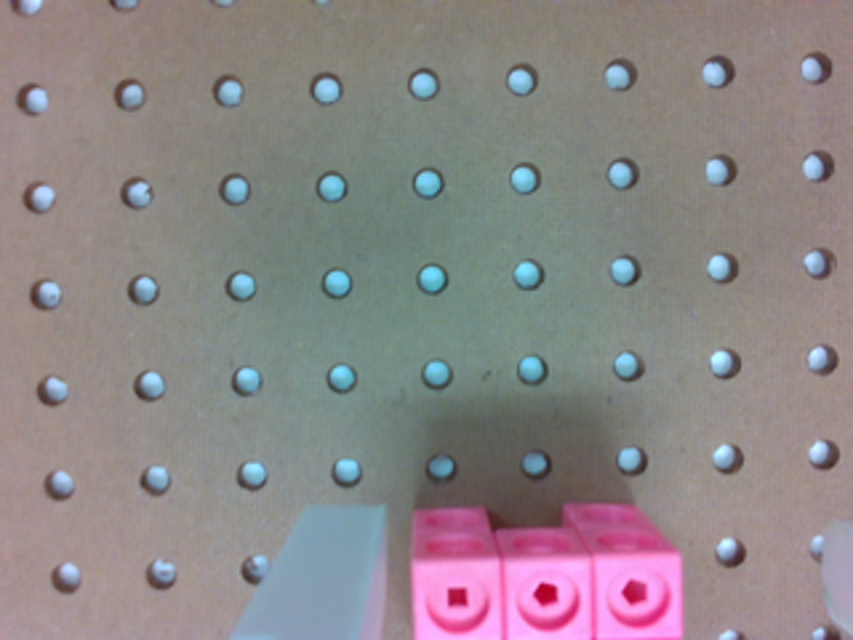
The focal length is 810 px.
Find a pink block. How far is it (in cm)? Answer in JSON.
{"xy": [547, 561], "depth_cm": 17.8}
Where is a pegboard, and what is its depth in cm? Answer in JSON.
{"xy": [75, 49], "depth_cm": 21.2}
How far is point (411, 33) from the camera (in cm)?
21.2
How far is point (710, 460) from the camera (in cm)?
21.8
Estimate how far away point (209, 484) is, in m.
0.218
